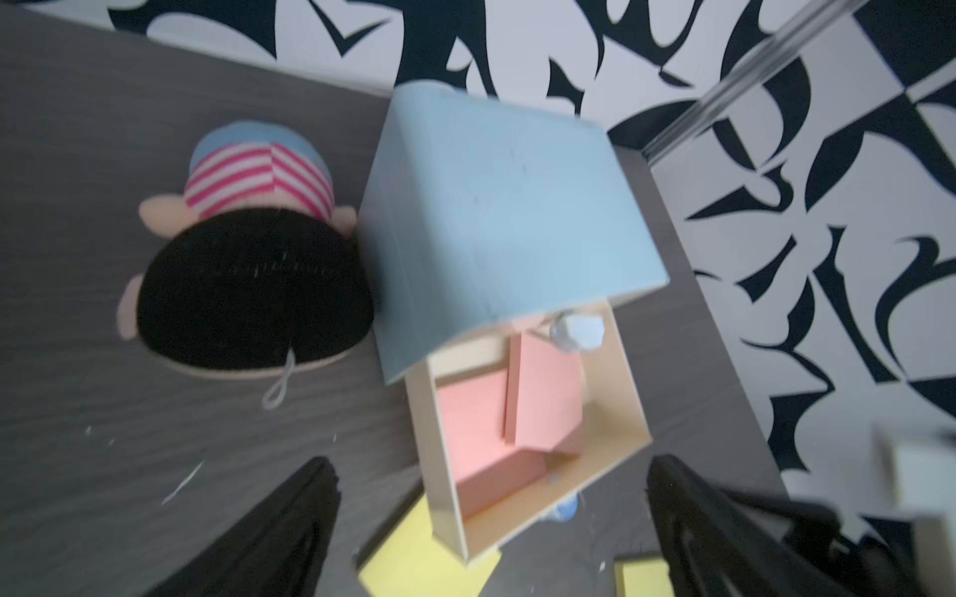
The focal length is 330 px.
- i need the depth for the plush toy @ (250,299)
1) 0.168 m 2) 0.076 m 3) 0.113 m 4) 0.051 m
- 1
- For the fingertips to meet the striped hat @ (250,158), what sideways, vertical and forward/back shift is required?
1) 0.151 m to the left, then 0.061 m down, then 0.165 m forward 2) 0.151 m to the right, then 0.061 m up, then 0.165 m forward 3) 0.151 m to the right, then 0.061 m down, then 0.165 m forward 4) 0.151 m to the left, then 0.061 m up, then 0.165 m forward
- 4
- How far is the plush toy @ (250,299) displaced sideways from the gripper fingers?
1) 0.118 m to the left 2) 0.118 m to the right
- 1
- Along the gripper frame's vertical axis, how far is the plush toy @ (250,299) from where the gripper points?
- 0.007 m up
